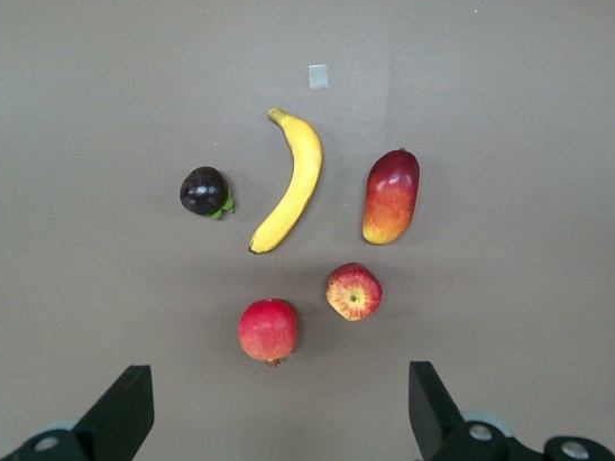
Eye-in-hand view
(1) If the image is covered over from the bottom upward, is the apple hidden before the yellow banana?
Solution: Yes.
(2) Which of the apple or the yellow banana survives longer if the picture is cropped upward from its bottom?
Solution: The yellow banana.
